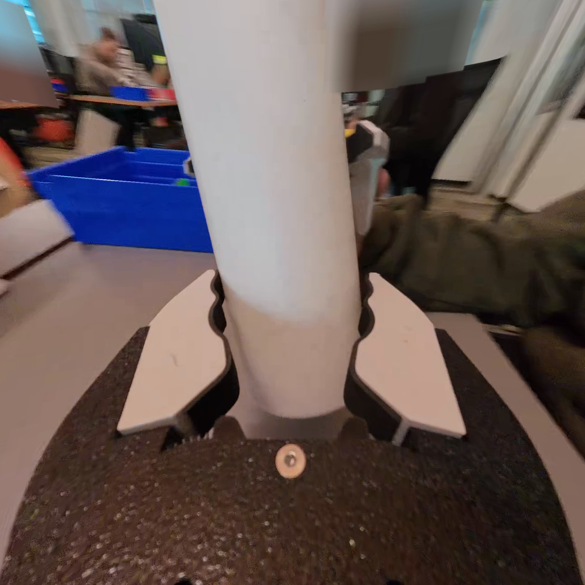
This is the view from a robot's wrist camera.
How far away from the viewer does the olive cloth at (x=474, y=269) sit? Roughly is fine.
29 centimetres.
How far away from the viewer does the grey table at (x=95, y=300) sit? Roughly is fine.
29 centimetres.
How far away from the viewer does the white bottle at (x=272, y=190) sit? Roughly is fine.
9 centimetres.
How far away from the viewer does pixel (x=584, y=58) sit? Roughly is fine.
64 centimetres.
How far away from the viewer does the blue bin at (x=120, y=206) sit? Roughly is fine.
33 centimetres.
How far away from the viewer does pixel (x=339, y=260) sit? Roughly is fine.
10 centimetres.
